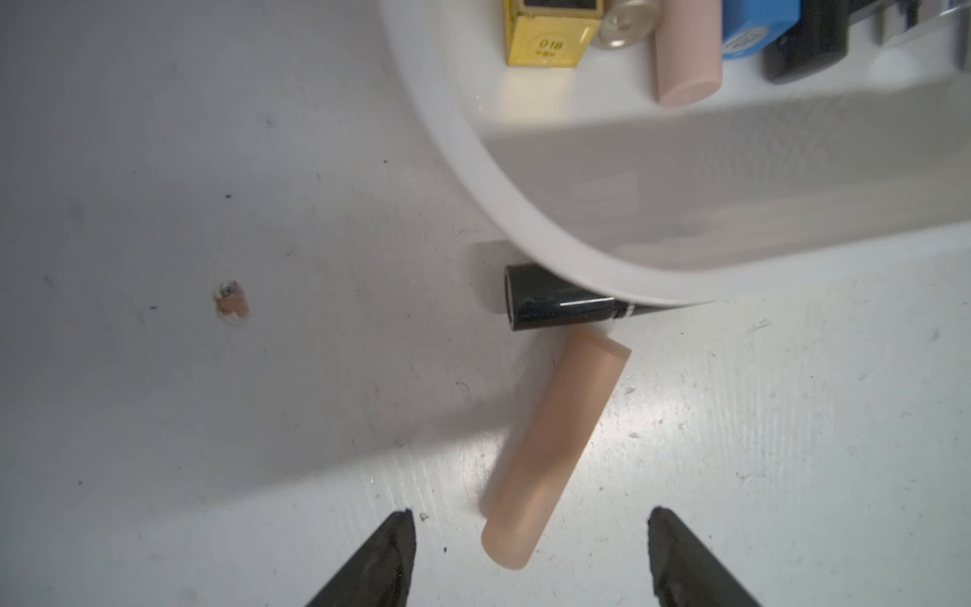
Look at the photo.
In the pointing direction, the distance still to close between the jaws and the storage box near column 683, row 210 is 7.3 centimetres.
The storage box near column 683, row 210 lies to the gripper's right.
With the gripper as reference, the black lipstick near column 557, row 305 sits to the right.
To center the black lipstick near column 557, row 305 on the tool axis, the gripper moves 1.3 centimetres right and 4.5 centimetres up.
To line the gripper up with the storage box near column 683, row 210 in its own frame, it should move 6.4 centimetres right and 6.6 centimetres up.
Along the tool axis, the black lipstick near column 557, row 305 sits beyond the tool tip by 3.6 centimetres.
